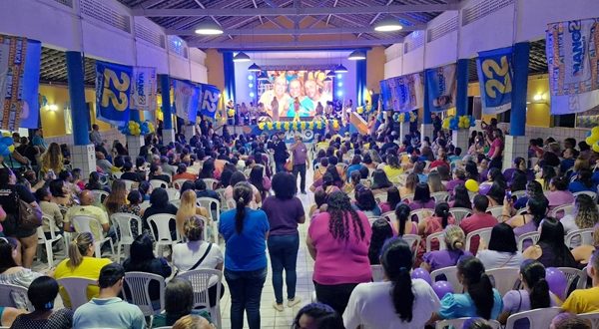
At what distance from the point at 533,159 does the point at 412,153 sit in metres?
2.47

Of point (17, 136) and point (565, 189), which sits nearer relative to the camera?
point (565, 189)

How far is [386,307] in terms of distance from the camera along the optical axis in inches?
95.7

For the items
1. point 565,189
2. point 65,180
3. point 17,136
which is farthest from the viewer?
point 17,136

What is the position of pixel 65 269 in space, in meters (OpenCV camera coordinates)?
(-1.83, 0.83, 3.57)

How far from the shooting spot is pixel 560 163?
7879 millimetres

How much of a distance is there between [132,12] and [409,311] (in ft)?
36.5

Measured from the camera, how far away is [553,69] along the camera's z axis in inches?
254

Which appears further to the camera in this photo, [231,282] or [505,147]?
[505,147]

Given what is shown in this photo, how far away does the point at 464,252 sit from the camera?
374 cm

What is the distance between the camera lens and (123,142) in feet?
61.2

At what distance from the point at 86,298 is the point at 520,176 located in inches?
223

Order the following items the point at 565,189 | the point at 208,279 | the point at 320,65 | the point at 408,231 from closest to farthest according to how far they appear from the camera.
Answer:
the point at 208,279 < the point at 408,231 < the point at 565,189 < the point at 320,65

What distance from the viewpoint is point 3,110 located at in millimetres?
5965

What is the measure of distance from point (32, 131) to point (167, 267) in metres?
11.5

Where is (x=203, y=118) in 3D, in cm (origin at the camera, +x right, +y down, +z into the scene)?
(-409, -197, 1936)

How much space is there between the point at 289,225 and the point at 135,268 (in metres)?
1.38

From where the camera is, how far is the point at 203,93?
15.8m

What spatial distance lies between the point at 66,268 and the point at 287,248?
1.88 m

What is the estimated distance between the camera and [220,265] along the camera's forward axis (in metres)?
3.87

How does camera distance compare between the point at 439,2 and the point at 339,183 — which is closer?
the point at 339,183

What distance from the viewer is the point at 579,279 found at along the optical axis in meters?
3.56

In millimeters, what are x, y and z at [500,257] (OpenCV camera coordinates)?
(1576, 731, 3568)
